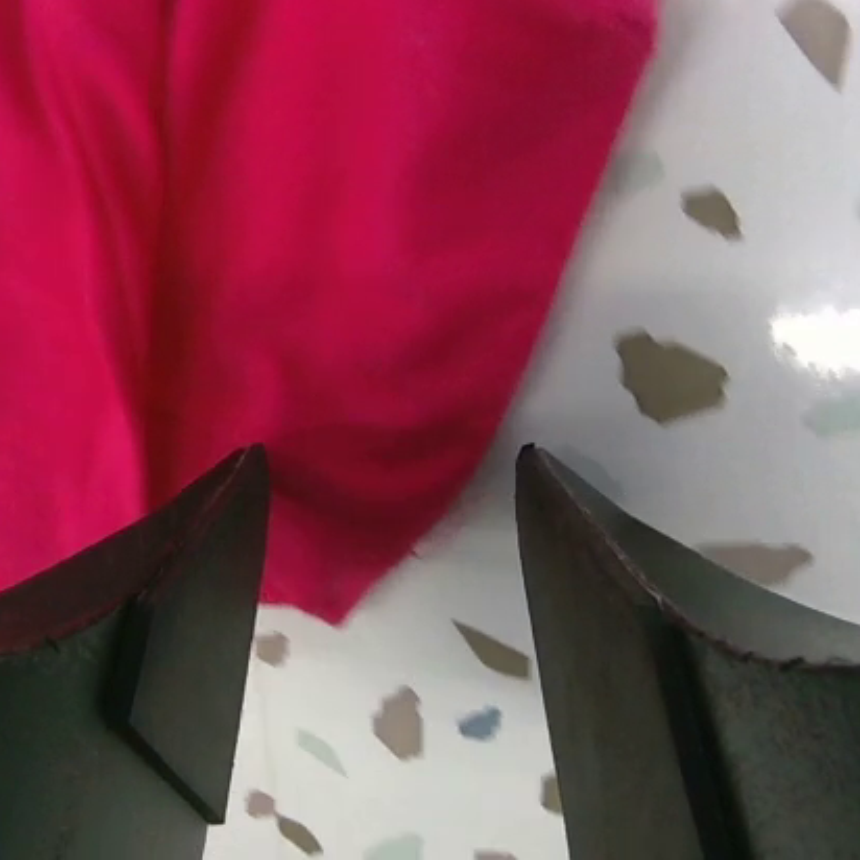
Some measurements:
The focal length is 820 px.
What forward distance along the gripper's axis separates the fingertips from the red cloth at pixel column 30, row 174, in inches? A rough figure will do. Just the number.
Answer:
2
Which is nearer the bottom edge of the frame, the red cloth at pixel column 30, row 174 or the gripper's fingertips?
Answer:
the gripper's fingertips
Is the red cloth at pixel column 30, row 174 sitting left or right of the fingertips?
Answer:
left
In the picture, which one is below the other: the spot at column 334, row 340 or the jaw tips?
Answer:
the jaw tips
